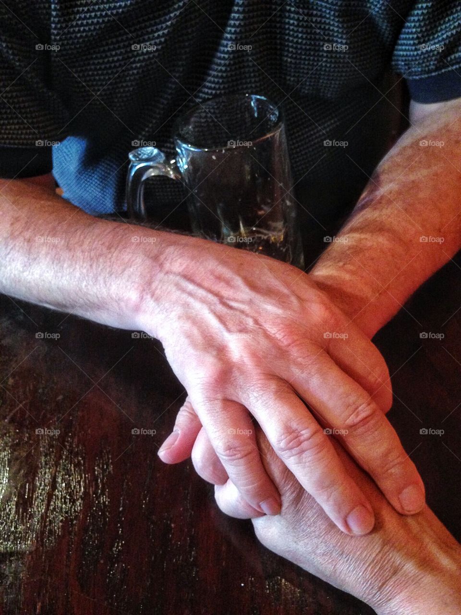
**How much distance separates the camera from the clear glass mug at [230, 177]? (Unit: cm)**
I'd say 57.3 centimeters.

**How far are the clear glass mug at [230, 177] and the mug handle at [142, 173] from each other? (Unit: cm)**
roughly 7.9 centimeters

